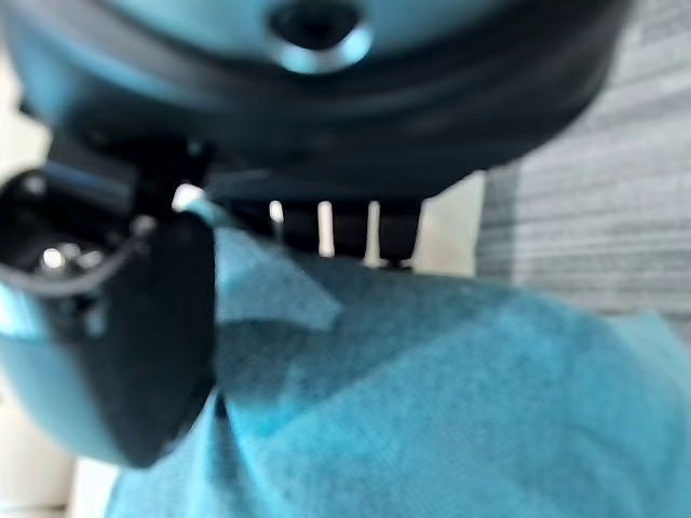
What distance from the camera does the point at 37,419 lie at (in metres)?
0.078

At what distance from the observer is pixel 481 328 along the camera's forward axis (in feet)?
0.380

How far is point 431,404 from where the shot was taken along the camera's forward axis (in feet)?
0.339

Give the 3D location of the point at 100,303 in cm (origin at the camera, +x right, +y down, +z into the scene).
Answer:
(-4.8, 0.7, 6.4)

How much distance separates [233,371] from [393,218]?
0.233 feet

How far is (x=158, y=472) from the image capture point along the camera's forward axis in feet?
0.324

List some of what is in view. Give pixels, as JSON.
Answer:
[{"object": "blue cushion", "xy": [454, 410]}]

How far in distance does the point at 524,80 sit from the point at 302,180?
0.048 m

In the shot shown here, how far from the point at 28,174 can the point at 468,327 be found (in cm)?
12.5

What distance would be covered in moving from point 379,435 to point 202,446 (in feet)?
0.177

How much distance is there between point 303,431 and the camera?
9.9 centimetres

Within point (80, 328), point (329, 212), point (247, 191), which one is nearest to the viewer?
point (80, 328)

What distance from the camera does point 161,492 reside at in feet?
0.322

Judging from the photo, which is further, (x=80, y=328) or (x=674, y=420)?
(x=674, y=420)

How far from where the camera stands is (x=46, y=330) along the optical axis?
6.3 cm

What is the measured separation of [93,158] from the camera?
0.061 meters

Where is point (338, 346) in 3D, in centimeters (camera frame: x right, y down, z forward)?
(-0.2, 2.5, 10.6)

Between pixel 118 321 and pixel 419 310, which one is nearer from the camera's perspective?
pixel 118 321
